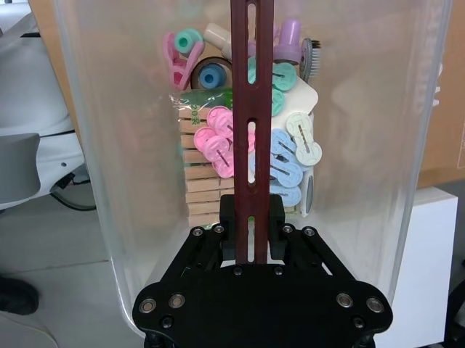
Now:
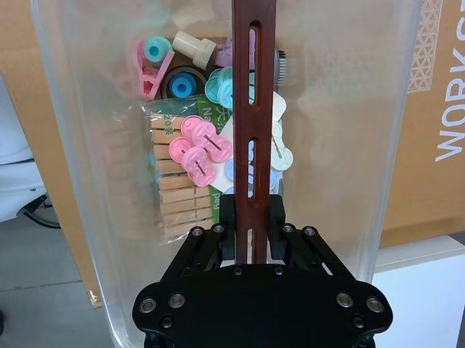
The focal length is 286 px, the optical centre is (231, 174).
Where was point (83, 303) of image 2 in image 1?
[110, 284]
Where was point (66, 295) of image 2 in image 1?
[93, 275]
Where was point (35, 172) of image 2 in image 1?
[69, 143]
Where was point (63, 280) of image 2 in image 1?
[90, 260]
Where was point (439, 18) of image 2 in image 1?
out of view
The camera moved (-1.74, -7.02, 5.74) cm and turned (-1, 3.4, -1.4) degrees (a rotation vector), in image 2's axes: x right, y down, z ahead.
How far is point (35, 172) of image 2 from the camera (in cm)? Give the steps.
In image 1: (69, 143)
Lens distortion: small
Corrected for the turn = (69, 143) rotated by (1, -3.4, 1.4) degrees = (46, 132)
Parallax in y = 132 - 172 = -40 px
Pixels from centre = 132 - 174 = -42 px
Depth = (focal length · move down - pixels from centre · move ahead) / parallax = (286 · (-7.02) - (-42) · 5.74) / (-40) = (-2007.72 - (-241.08)) / (-40) = -1766.64 / (-40) = 44.2 cm
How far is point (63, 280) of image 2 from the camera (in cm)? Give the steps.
In image 1: (90, 260)
Lens distortion: small
Corrected for the turn = (90, 260) rotated by (1, -3.4, 1.4) degrees = (67, 253)
Parallax in y = 253 - 280 = -27 px
Pixels from centre = 253 - 174 = 79 px
Depth = (focal length · move down - pixels from centre · move ahead) / parallax = (286 · (-7.02) - 79 · 5.74) / (-27) = (-2007.72 - 453.46) / (-27) = -2461.18 / (-27) = 91.2 cm
